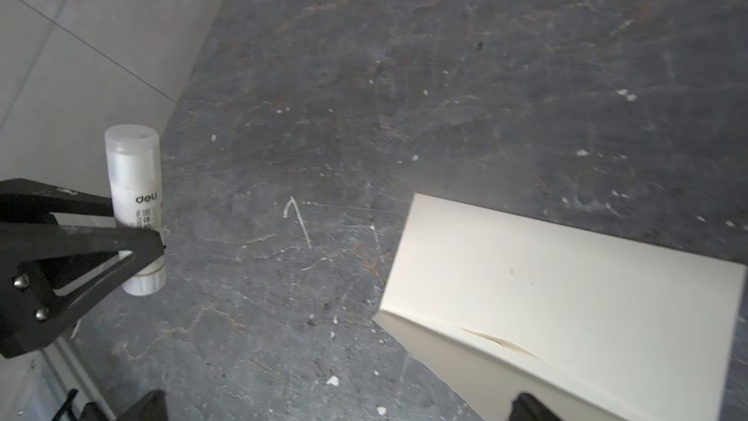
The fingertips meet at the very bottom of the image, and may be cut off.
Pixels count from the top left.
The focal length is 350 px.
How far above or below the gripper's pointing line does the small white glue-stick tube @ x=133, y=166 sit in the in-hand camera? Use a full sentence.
In the gripper's frame, the small white glue-stick tube @ x=133, y=166 sits relative to its pointing line, up or down, at 2.4 centimetres up.

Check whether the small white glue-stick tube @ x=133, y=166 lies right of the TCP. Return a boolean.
False

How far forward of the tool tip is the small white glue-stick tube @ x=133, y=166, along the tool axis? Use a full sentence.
In the pointing direction, the distance still to close between the jaws and the small white glue-stick tube @ x=133, y=166 is 11.2 centimetres.

